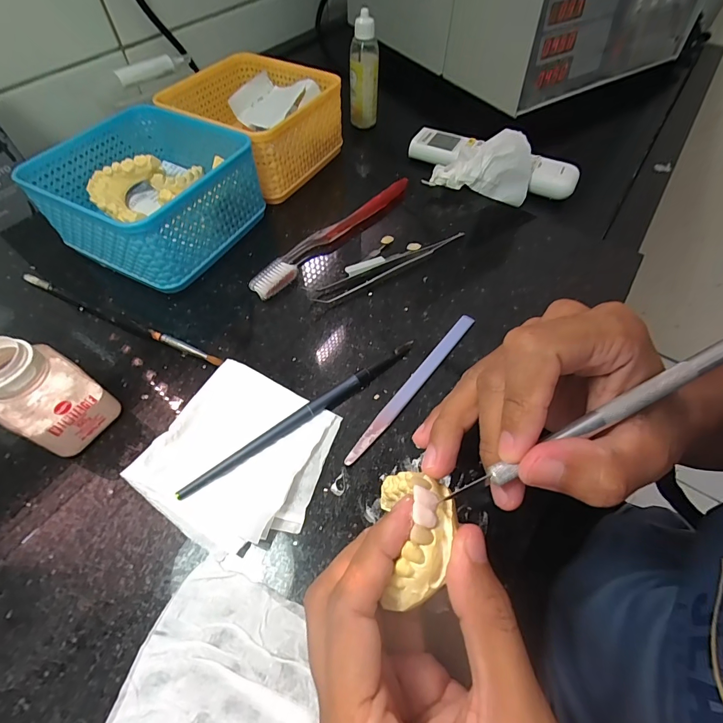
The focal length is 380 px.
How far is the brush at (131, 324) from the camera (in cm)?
27.1
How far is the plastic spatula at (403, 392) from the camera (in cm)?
24.6
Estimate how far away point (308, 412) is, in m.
0.226
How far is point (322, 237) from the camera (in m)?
0.315
